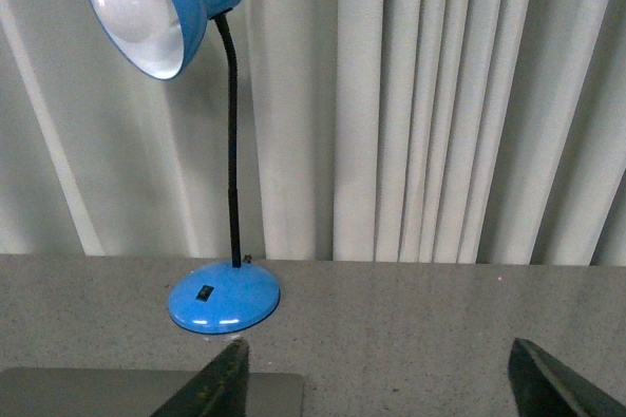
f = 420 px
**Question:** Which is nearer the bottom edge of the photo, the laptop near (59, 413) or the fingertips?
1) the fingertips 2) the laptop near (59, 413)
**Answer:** 2

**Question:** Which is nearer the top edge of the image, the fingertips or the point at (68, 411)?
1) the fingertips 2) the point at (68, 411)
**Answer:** 1

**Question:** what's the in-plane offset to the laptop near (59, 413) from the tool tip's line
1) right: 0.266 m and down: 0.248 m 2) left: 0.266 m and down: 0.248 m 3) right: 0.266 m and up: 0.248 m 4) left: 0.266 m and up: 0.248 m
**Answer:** 2

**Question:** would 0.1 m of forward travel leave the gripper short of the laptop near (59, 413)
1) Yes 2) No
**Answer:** 1

